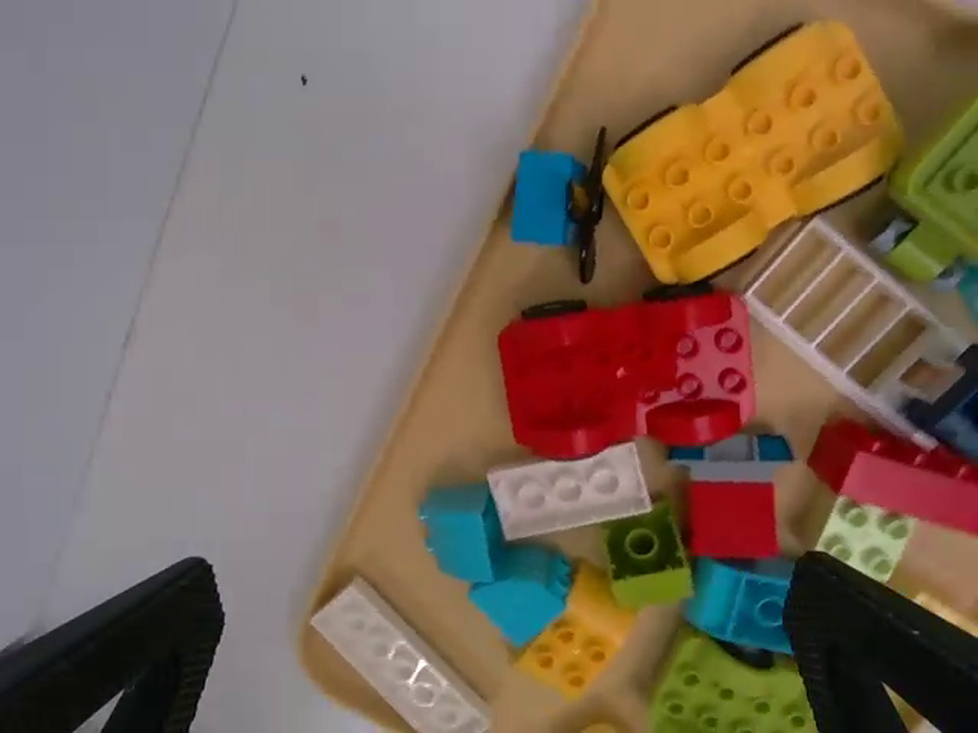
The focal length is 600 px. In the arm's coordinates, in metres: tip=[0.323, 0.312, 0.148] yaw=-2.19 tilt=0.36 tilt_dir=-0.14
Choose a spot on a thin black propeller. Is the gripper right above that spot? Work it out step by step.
Thin black propeller: pixel (592, 208)
Where the gripper would land: (566, 406)
Offset right in the image: about 0.009 m
Offset up in the image: about 0.077 m
Image right, in the arm's axes = (cos(yaw), sin(yaw)) = (cos(-2.19), sin(-2.19)) = (-0.580, -0.814)
Image up, in the arm's axes = (-sin(yaw), cos(yaw)) = (0.814, -0.580)
Move = offset right * image right + offset up * image up = 0.009 * (-0.580, -0.814) + 0.077 * (0.814, -0.580) = (0.057, -0.052) m
New position = tip + move = (0.323, 0.312) + (0.057, -0.052) = (0.380, 0.260) m
Distance to move = sqrt(0.057^2 + (-0.052)^2) = 0.077 m
Lined up (within 0.02 m)? 0.077 >= 0.02, so no
